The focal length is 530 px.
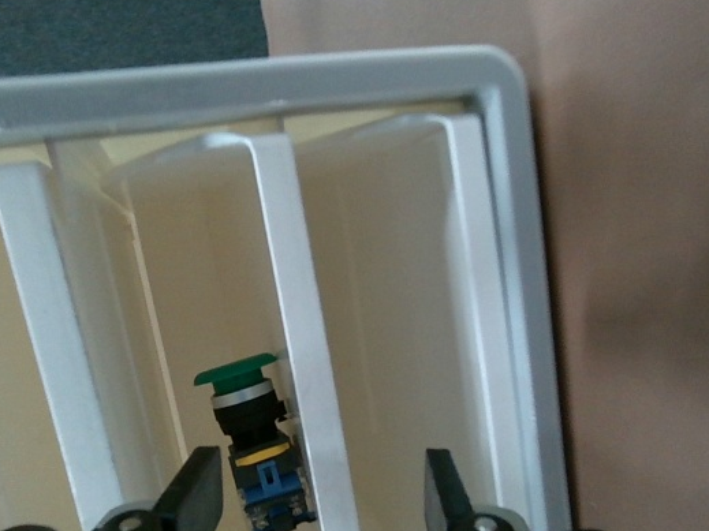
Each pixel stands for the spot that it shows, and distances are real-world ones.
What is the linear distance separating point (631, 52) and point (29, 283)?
17.2 centimetres

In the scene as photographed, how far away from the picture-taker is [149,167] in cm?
17.3

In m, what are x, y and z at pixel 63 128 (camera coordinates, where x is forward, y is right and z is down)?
(0.134, -0.073, -0.034)

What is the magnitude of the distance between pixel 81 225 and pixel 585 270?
159mm

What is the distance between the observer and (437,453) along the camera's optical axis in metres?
0.148

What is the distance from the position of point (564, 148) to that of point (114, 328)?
0.518ft

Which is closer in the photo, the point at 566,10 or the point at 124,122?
the point at 124,122

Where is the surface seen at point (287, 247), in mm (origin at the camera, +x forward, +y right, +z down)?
(160, -20, -5)

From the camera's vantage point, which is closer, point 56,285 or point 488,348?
point 56,285

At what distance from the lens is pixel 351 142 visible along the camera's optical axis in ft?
0.639

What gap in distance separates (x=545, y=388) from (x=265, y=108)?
0.443ft

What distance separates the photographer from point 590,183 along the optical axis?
0.166 m

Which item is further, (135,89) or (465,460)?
(465,460)

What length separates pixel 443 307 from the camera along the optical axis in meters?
0.211

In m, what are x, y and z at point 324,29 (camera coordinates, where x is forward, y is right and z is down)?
(0.370, -0.021, -0.162)

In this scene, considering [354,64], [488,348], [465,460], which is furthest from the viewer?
[465,460]

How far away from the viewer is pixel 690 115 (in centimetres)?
13.2

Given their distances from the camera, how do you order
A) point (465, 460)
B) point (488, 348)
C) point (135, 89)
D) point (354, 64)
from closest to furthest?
point (135, 89), point (354, 64), point (488, 348), point (465, 460)

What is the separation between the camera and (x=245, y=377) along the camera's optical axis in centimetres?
24.3

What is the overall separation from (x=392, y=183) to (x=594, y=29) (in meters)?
0.098

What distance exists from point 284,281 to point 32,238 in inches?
2.68

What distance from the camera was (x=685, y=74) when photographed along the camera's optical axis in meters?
0.132

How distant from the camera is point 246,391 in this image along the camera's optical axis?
9.39 inches
